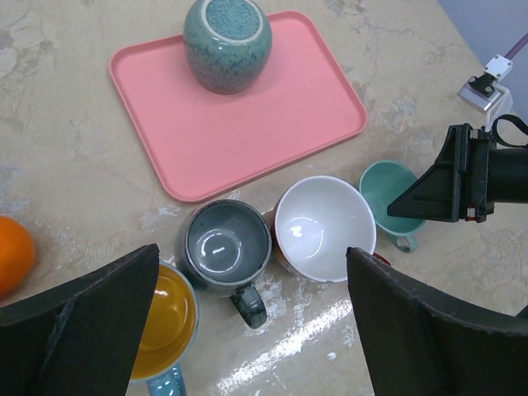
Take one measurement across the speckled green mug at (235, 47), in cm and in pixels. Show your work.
Real size ≈ 10.0 cm
Endpoints: (185, 47), (271, 47)
Size in pixels = 271 - 185 = 86 px
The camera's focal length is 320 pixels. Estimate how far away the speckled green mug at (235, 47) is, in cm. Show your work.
Depth = focal length * real size / size in pixels = 320 * 10.0 / 86 = 37.2 cm
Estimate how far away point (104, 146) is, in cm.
37.2
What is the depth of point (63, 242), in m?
0.334
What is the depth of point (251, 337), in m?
0.356
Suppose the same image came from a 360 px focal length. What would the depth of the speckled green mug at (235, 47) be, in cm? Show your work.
Depth = focal length * real size / size in pixels = 360 * 10.0 / 86 = 41.9 cm
